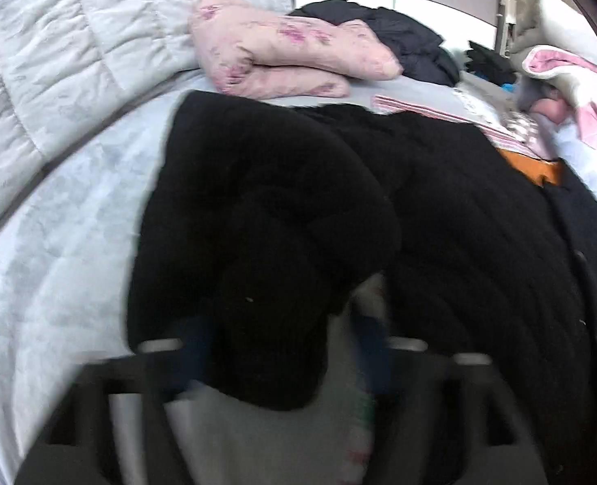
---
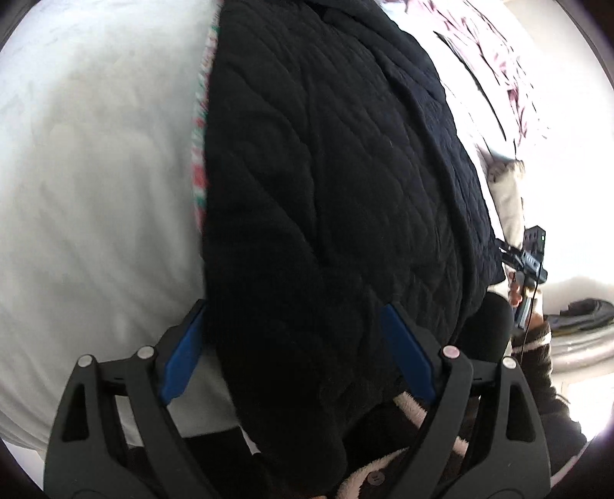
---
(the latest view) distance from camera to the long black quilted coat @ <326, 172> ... 12.8 cm
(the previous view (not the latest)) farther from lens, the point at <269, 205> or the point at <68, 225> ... The point at <68, 225>
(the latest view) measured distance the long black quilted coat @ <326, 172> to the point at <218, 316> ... 9.4 cm
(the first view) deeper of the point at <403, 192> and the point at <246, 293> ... The point at <403, 192>
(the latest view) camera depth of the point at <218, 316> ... 9.9 cm
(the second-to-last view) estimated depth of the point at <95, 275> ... 12.6 cm
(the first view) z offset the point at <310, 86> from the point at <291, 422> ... 22.0 cm
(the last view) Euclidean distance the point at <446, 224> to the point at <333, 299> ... 17.3 cm
